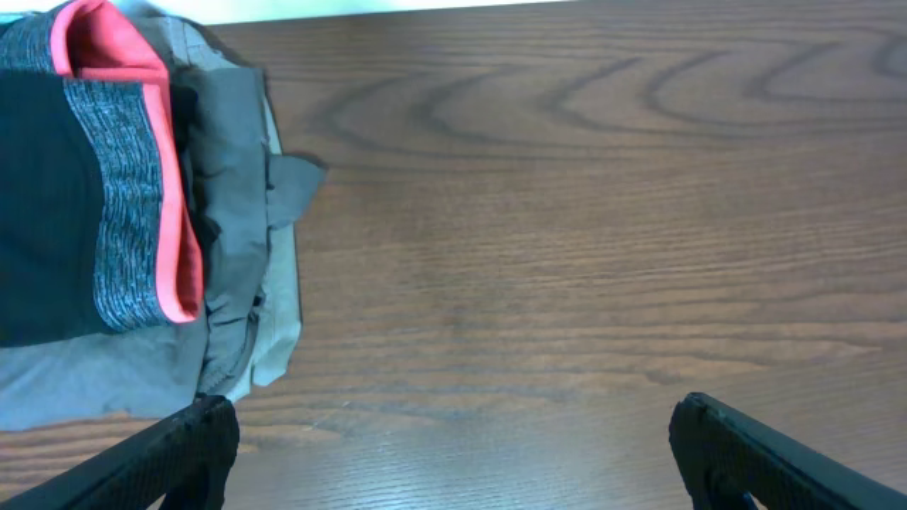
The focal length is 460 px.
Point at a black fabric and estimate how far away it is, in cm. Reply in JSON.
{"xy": [51, 203], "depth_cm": 26.2}
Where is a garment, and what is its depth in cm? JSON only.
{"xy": [77, 43], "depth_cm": 28.7}
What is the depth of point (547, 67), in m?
0.410
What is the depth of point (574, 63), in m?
0.413
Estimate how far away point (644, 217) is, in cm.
39.1
